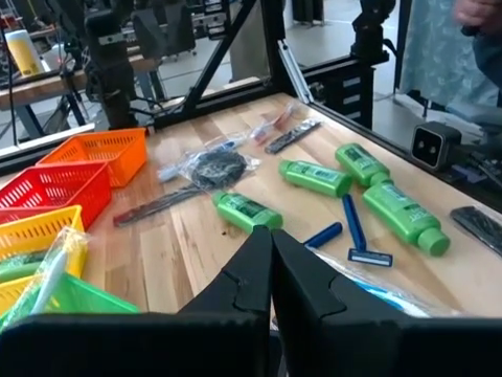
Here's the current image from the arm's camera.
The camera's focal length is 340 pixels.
The real-world length of the green bottle at (407, 218) comes to approximately 4 in.
